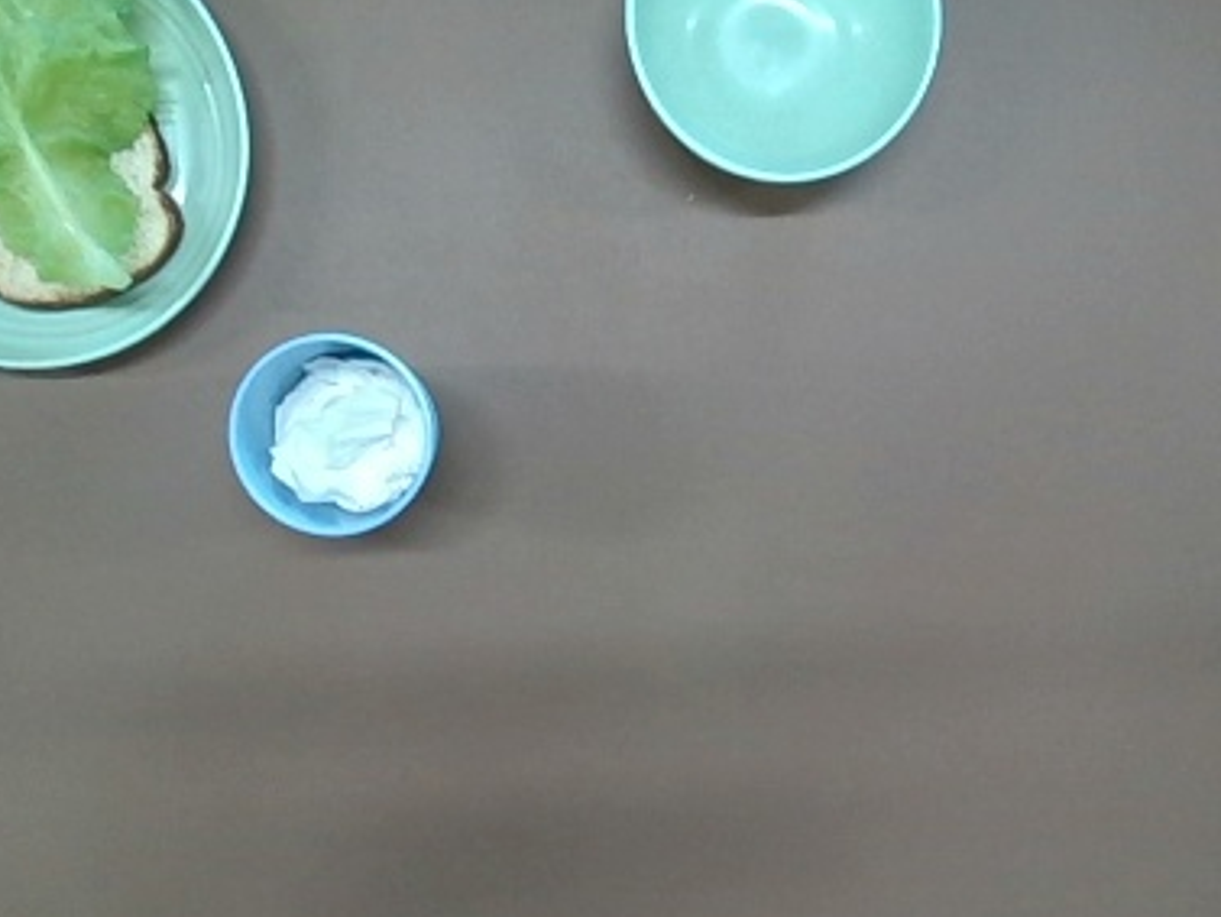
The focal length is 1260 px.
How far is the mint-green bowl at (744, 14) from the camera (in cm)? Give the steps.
Physical span: about 13.4 cm
Opposite edges: (626, 14), (940, 14)
Span in the image = 940 - 626 = 314 px
Distance from the camera = focal length * physical span / span in the image = 1260 * 13.4 / 314 = 53.8 cm
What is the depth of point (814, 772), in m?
0.632
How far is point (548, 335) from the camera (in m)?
0.593
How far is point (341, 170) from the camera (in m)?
0.575
